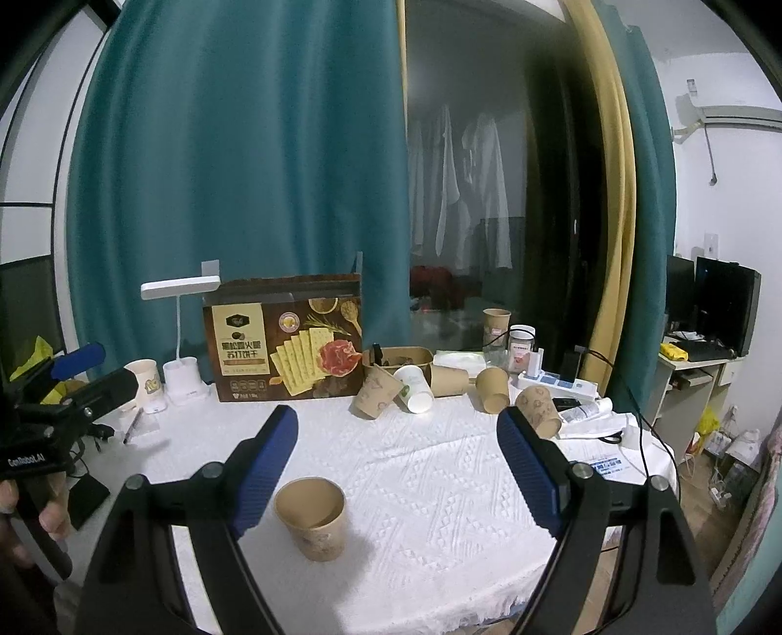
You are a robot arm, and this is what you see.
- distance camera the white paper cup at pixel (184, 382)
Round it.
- Roughly 22 inches from the viewpoint.
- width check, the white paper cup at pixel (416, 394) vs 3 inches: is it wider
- No
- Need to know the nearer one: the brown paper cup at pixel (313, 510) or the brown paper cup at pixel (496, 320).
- The brown paper cup at pixel (313, 510) is nearer.
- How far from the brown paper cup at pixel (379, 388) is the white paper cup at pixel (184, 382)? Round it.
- It's about 18 inches.
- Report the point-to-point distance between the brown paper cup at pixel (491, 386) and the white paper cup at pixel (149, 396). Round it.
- Roughly 29 inches in a straight line.
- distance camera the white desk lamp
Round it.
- 22 inches, roughly.
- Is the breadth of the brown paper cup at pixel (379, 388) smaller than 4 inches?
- Yes
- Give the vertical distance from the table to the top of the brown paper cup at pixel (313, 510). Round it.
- Its top is 3 inches up.
